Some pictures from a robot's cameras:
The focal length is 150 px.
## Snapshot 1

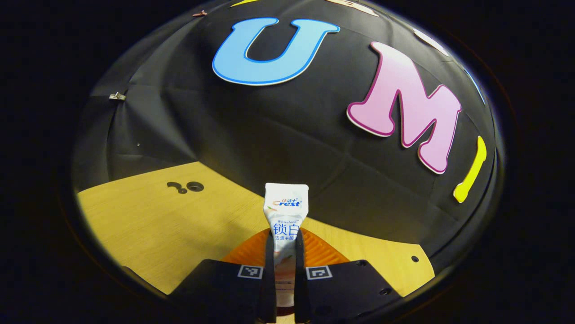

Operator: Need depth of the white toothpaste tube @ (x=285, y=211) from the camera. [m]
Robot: About 0.134 meters
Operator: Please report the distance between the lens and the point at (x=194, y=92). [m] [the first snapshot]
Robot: About 0.332 meters
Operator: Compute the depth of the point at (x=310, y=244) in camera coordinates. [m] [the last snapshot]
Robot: About 0.103 meters
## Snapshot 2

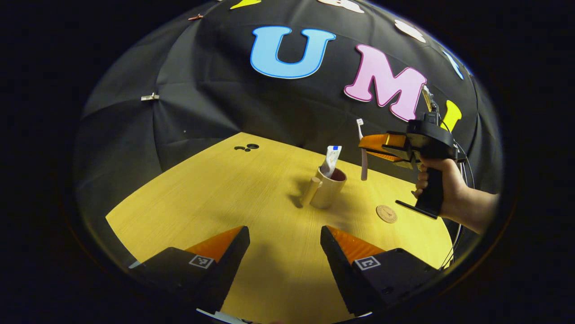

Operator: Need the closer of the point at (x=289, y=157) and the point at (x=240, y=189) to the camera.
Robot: The point at (x=240, y=189)
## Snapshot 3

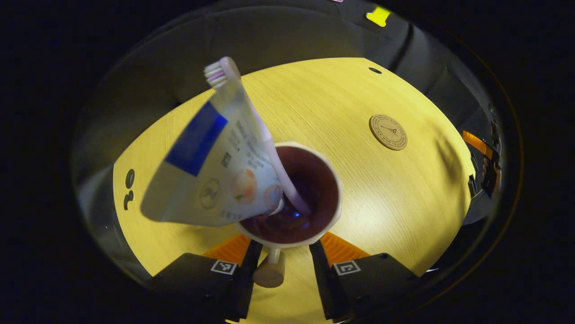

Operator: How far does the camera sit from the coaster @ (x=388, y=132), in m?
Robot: About 0.226 meters
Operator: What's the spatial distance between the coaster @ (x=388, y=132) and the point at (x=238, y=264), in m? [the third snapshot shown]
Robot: About 0.318 meters
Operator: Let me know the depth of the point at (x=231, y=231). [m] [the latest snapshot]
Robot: About 0.167 meters
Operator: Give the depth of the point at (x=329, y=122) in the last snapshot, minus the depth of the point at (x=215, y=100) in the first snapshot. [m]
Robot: -0.094 meters
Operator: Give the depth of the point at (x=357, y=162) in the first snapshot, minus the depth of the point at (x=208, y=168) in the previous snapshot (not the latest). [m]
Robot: -0.101 meters
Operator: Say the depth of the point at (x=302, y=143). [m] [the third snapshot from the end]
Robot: About 0.311 meters
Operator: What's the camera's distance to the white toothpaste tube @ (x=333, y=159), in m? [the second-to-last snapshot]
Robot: About 0.325 meters
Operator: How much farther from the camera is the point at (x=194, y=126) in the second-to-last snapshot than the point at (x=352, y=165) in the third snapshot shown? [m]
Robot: 0.379 meters
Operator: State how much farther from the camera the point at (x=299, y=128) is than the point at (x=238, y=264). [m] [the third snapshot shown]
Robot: About 0.161 meters
